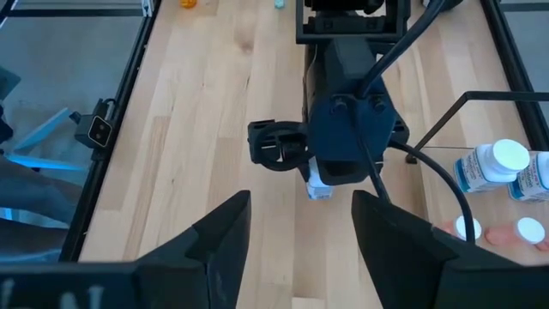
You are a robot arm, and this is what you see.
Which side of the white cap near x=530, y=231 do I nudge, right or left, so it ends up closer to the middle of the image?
right

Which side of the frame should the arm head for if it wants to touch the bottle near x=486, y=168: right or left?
right

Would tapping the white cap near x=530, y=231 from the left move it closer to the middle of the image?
no

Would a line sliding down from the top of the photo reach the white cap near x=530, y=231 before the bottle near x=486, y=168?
no

